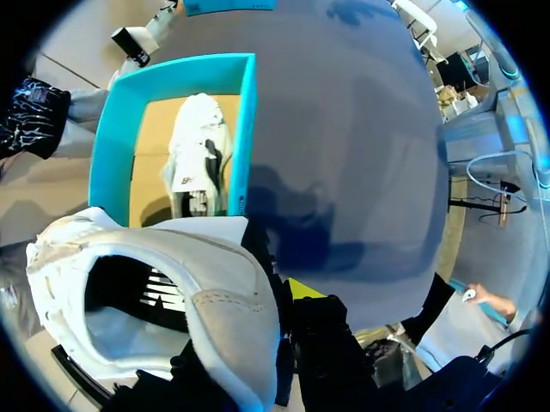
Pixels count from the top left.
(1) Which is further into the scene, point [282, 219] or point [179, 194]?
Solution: point [282, 219]
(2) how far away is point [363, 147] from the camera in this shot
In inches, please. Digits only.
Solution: 14.5
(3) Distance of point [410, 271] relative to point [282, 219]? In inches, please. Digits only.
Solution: 16.9
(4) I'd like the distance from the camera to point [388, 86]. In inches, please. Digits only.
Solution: 14.0
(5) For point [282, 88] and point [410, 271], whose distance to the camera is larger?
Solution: point [410, 271]
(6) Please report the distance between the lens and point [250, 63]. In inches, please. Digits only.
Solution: 8.1
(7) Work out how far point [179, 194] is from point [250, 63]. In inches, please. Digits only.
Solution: 9.6
